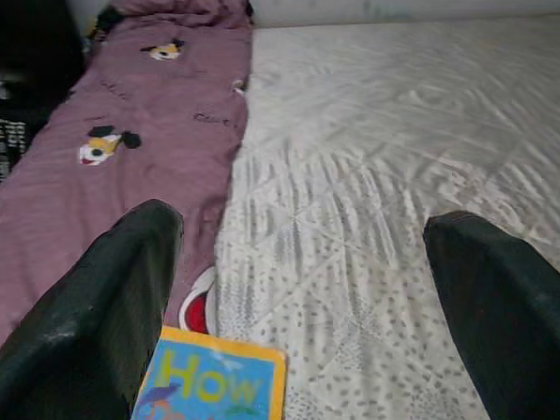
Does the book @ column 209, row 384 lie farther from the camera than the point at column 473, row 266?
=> Yes.
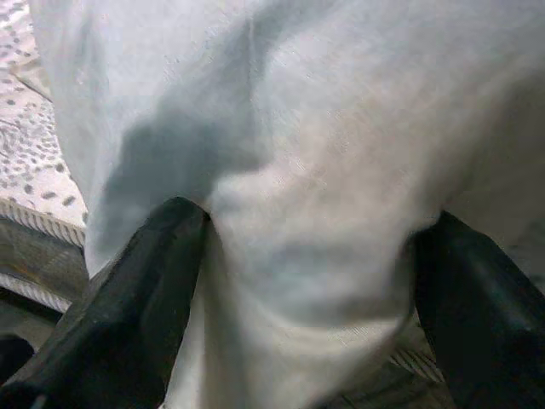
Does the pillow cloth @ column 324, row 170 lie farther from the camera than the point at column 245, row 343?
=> No.
